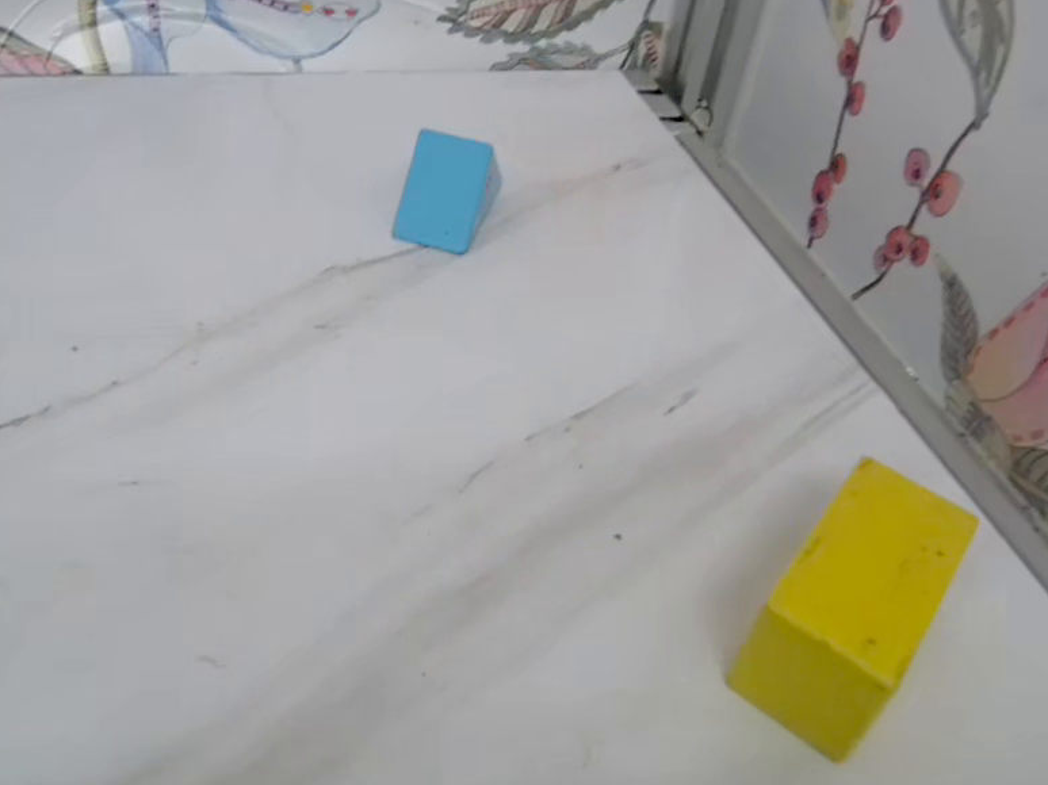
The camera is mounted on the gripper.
Question: Please, the length of the yellow block at (825, 659)?
Answer: 6.5 centimeters

Question: Measure how far the yellow block at (825, 659) and the blue block at (454, 175) are from each other.
Answer: 20.8 centimeters

Question: Which is at a greater distance from the camera, the yellow block at (825, 659) or the blue block at (454, 175)?
Answer: the blue block

